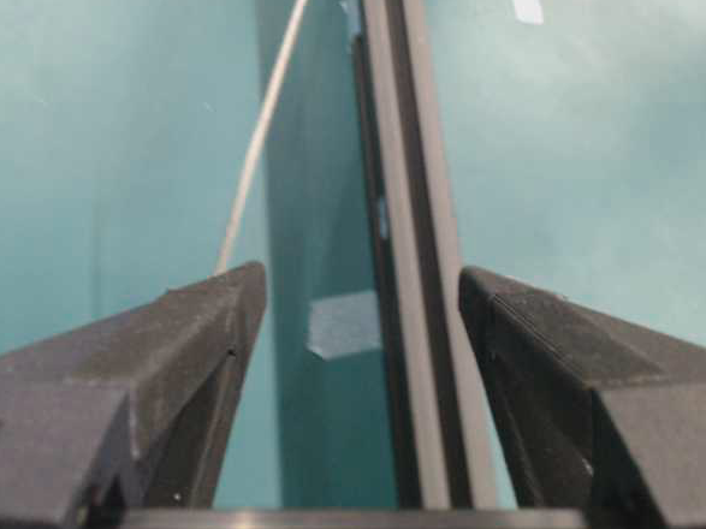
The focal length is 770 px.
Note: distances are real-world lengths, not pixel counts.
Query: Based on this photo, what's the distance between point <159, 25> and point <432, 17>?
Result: 0.101 metres
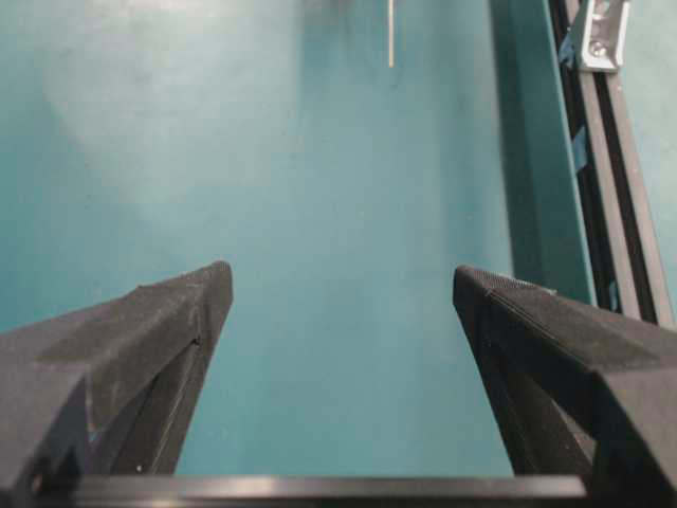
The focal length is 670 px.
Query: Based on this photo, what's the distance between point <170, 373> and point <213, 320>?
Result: 0.020 metres
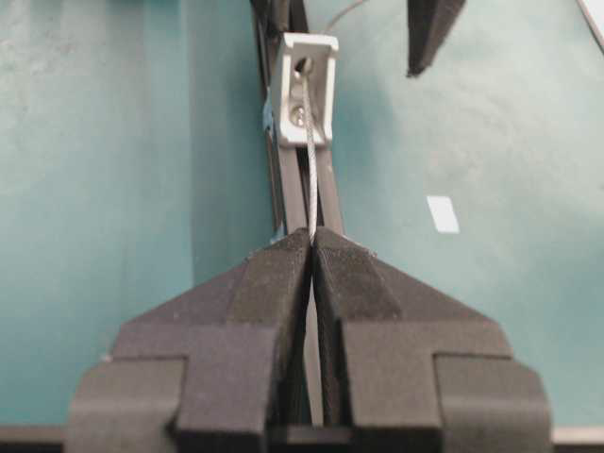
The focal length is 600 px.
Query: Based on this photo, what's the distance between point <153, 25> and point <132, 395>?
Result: 0.245 metres
